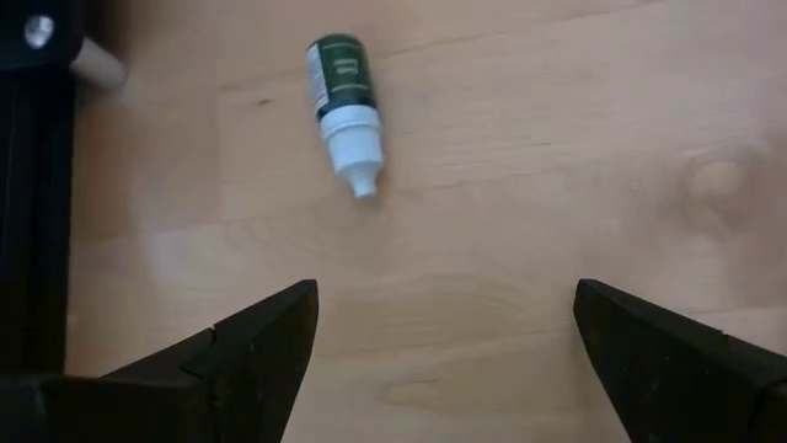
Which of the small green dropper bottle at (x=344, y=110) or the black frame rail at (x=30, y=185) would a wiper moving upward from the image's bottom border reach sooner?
the black frame rail
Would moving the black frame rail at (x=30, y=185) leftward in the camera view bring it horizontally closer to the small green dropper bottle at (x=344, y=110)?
no
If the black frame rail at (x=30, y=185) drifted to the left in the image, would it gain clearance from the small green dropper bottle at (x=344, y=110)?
yes
